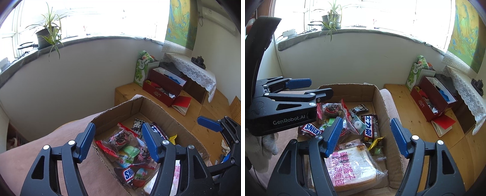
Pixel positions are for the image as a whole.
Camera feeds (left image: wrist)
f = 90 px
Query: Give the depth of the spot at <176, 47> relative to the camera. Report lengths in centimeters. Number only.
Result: 91.3
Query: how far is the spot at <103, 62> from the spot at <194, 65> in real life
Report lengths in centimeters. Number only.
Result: 95.4
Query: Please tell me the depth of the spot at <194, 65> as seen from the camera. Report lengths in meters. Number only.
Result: 0.714
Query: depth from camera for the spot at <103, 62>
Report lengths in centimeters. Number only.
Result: 59.1
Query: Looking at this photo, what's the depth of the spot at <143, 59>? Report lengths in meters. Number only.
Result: 0.708
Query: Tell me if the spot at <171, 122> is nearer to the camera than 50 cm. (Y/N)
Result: Y
